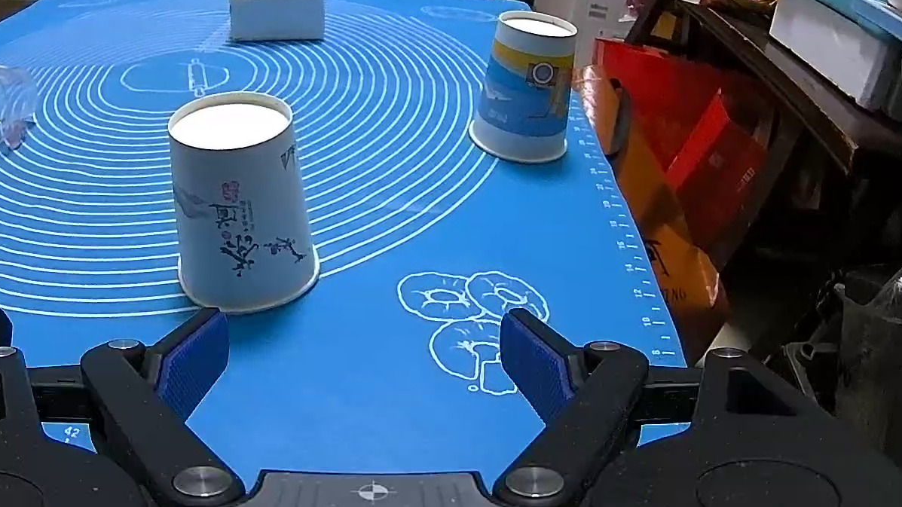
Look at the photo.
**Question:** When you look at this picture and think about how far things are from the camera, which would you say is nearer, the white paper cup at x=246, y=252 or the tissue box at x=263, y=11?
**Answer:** white paper cup

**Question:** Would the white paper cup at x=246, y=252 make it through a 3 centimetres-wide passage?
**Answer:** No.

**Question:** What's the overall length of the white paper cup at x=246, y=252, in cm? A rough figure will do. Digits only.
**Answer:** 9

